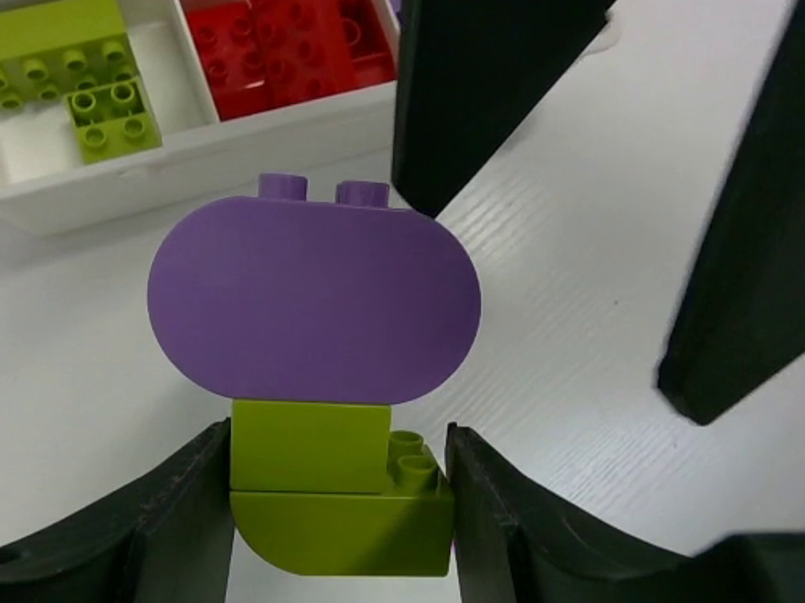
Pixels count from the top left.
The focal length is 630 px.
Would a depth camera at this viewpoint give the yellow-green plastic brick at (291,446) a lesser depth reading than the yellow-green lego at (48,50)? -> yes
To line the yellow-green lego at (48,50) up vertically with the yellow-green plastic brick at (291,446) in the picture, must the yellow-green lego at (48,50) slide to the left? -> no
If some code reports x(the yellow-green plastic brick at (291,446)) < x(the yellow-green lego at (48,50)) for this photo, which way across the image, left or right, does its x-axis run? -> left
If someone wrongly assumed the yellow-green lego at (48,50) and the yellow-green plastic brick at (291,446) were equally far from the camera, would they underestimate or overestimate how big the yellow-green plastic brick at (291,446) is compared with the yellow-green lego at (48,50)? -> overestimate
